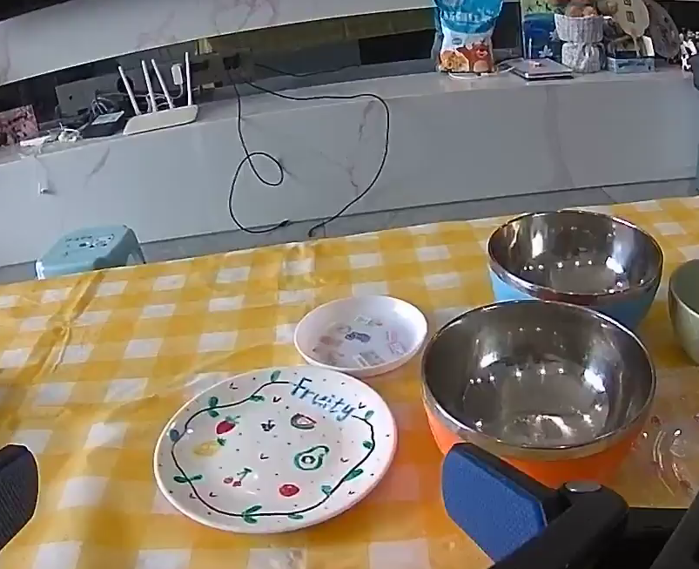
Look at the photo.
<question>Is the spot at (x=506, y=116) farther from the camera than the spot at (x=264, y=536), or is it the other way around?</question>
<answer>the spot at (x=506, y=116)</answer>
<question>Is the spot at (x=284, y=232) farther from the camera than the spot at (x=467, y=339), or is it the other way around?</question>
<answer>the spot at (x=284, y=232)</answer>
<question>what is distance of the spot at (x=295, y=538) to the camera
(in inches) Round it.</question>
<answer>~13 inches</answer>
